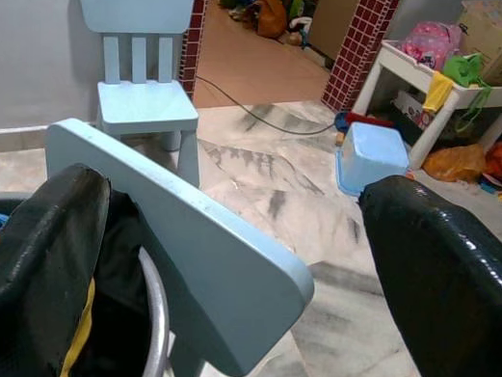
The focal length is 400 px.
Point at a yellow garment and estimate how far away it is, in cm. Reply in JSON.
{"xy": [441, 85], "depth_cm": 149.1}
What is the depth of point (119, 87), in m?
1.294
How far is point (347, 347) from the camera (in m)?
1.005
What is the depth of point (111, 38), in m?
1.247
